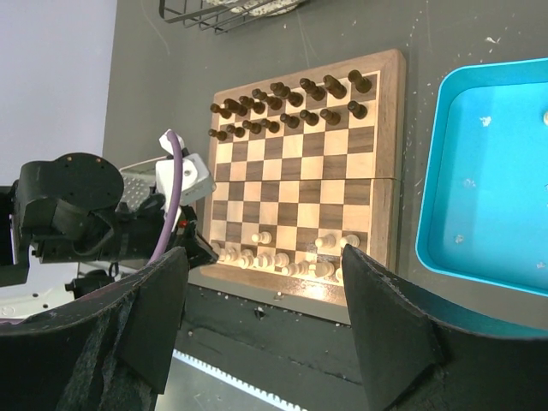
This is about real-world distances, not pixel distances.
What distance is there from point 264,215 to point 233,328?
182 mm

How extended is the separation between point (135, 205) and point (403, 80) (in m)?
0.530

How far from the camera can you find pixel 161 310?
110mm

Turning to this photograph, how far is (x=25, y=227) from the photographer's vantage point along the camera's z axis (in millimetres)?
260

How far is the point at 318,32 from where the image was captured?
1.480ft

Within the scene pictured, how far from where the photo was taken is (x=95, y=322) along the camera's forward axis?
0.231ft

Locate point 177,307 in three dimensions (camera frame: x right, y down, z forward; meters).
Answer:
(-0.037, 0.039, 0.130)

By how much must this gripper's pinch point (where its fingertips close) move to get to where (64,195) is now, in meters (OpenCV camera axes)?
(-0.154, -0.030, 0.102)

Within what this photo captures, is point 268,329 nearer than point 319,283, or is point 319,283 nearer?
point 319,283

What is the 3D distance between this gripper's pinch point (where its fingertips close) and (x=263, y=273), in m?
0.306

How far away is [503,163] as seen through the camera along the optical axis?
1.029 ft

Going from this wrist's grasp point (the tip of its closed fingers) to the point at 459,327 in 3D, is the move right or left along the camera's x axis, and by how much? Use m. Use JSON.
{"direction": "right", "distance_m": 0.042}

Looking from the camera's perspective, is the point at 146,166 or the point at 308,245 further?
the point at 146,166

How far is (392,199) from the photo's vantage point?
1.163ft

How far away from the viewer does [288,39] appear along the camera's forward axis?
1.577 ft

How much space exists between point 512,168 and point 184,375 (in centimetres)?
54.6

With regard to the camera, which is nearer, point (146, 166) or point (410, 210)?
point (410, 210)

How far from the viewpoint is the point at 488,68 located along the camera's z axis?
28.4 centimetres

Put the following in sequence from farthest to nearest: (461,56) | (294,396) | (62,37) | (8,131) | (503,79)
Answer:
(62,37)
(8,131)
(294,396)
(461,56)
(503,79)

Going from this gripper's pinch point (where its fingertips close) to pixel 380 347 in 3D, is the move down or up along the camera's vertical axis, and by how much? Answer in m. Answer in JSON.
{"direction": "down", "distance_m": 0.021}

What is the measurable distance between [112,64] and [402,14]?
686 mm

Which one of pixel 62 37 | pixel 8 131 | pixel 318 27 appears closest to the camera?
pixel 318 27

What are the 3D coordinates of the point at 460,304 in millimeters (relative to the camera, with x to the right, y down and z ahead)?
(184, 95, 328)

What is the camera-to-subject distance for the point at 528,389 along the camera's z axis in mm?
48

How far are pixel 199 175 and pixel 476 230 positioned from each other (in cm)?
27.2

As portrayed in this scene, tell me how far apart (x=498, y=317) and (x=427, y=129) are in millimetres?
197

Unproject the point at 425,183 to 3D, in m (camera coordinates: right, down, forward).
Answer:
(0.139, -0.023, 0.306)
